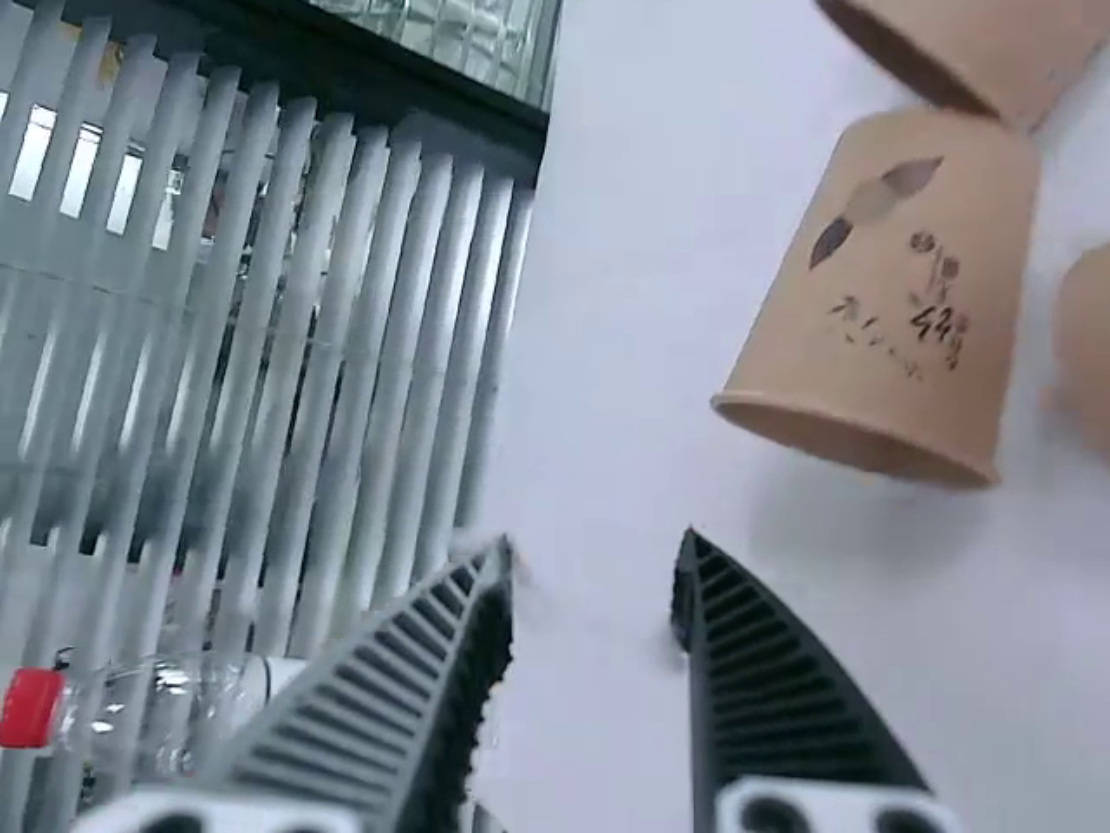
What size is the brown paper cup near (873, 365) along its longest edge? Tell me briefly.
9.8 centimeters end to end.
